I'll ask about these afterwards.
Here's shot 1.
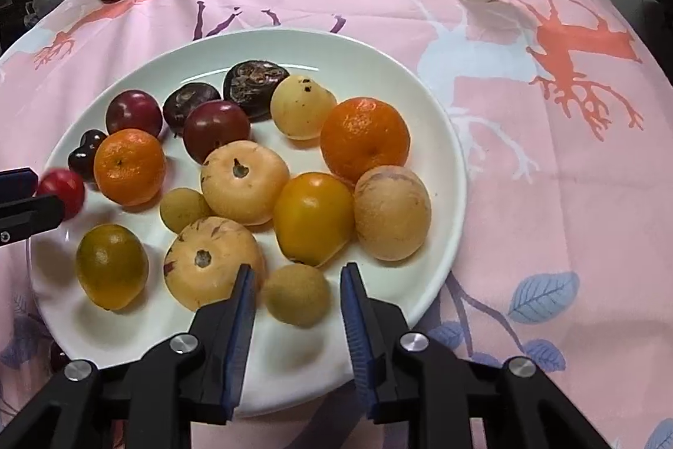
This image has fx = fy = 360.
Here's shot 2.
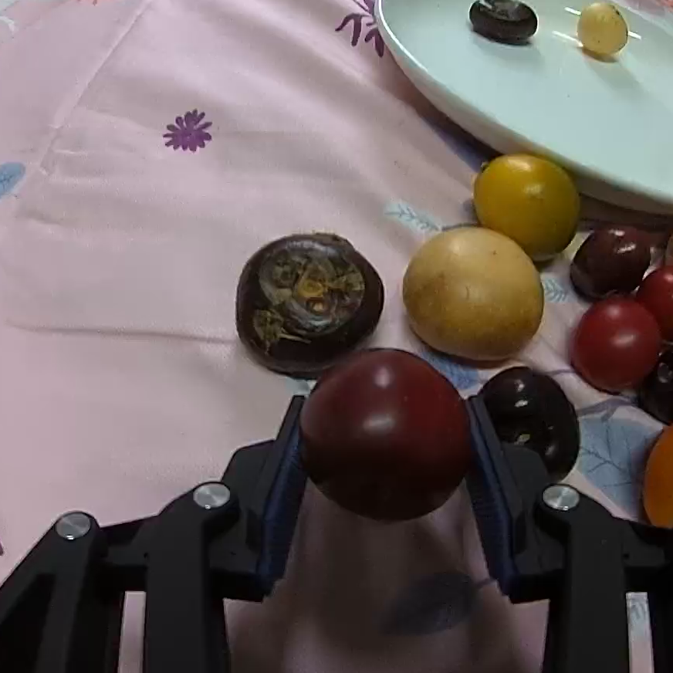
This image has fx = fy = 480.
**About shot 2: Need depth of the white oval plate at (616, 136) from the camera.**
9.1 inches

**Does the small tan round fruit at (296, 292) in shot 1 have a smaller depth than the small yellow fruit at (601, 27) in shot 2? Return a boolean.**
True

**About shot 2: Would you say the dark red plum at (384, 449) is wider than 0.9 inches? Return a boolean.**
True

